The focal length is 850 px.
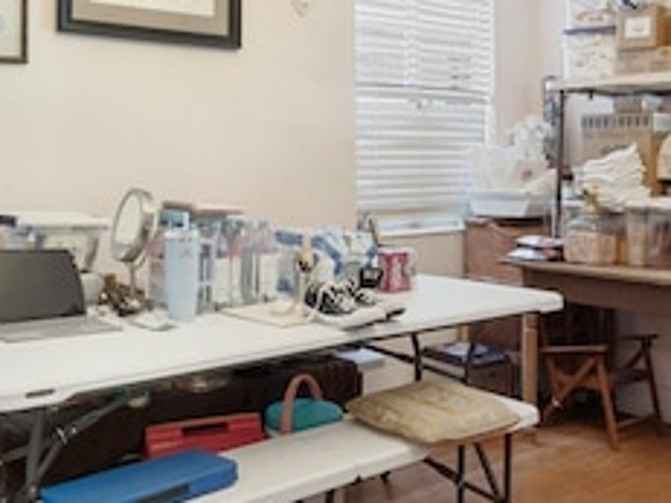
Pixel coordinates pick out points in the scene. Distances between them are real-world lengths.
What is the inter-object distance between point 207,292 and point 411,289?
69 cm

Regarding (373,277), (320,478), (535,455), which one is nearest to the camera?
(320,478)

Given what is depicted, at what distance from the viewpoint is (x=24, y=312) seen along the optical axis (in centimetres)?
231

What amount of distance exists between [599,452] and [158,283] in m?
2.10

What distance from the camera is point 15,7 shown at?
2.66 meters

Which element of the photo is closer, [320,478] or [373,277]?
[320,478]

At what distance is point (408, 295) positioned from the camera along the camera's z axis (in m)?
2.74

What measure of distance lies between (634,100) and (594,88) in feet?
0.95

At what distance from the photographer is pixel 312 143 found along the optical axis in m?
3.55

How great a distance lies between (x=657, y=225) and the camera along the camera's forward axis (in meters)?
3.55

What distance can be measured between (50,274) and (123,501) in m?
0.79

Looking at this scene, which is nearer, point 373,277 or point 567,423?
point 373,277

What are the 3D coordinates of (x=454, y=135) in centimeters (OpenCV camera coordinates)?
(59, -59, 417)

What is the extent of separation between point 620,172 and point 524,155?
0.62 m

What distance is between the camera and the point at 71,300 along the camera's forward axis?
7.86ft

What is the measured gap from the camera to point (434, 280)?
307 cm

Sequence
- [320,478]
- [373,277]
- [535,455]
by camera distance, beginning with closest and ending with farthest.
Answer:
[320,478] < [373,277] < [535,455]

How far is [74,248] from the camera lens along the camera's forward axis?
2.58 m

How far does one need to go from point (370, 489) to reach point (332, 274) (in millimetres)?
1138

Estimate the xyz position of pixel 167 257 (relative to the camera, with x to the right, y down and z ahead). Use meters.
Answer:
(-0.47, 0.01, 2.38)

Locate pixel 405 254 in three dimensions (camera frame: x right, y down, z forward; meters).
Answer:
(0.23, 0.00, 2.77)

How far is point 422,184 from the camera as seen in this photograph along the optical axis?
405 cm

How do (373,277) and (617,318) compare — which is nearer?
(373,277)
